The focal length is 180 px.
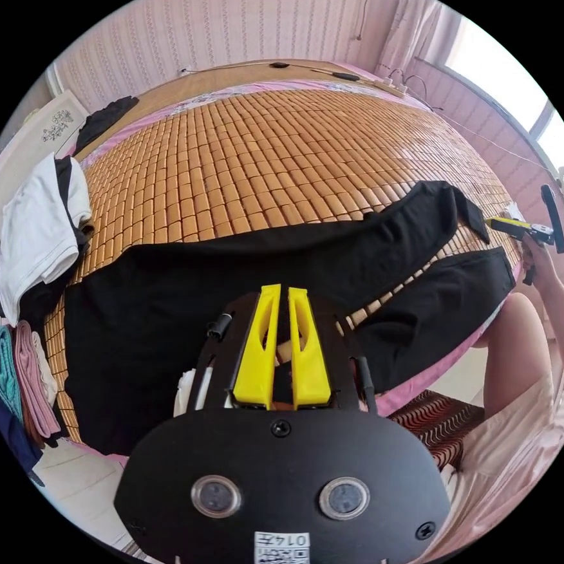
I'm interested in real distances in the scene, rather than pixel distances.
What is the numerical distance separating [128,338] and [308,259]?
0.273 metres

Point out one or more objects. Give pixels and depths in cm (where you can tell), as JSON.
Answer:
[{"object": "black long pants", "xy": [170, 280], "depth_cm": 21.8}, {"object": "bamboo-mat bed", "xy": [266, 145], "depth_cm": 32.4}, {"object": "striped rug", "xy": [434, 416]}]

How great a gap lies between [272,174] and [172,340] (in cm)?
30.8

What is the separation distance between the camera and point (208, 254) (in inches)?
8.94

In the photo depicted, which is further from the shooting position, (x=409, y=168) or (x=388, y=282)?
(x=409, y=168)

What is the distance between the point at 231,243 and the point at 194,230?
70mm

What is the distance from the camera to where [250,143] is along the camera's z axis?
1.066ft

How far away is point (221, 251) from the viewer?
0.228 metres

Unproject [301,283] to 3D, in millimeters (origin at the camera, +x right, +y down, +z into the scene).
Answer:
(24, 2, 224)

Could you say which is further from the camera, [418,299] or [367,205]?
[367,205]

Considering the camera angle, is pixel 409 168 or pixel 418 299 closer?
pixel 418 299

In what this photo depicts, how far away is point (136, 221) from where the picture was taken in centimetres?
26.1

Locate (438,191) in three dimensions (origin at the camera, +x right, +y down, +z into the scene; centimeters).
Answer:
(35.9, -21.2, 29.1)

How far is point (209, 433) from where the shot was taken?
42mm

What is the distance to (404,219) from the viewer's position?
259mm

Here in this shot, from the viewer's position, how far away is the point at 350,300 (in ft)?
0.718

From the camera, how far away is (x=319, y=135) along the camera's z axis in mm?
340

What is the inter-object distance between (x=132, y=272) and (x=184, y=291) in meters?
0.103
